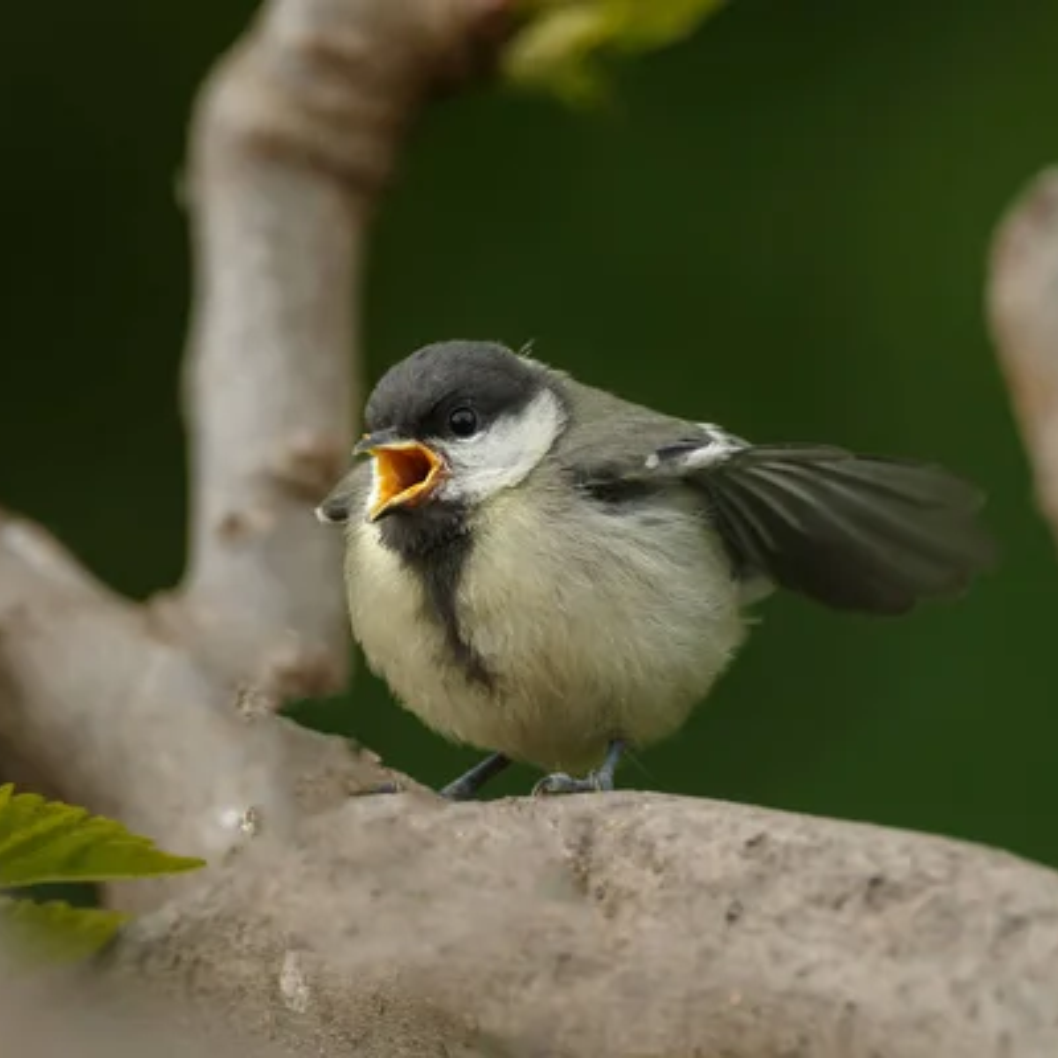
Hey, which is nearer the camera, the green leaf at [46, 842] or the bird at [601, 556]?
The nearer one is the green leaf.

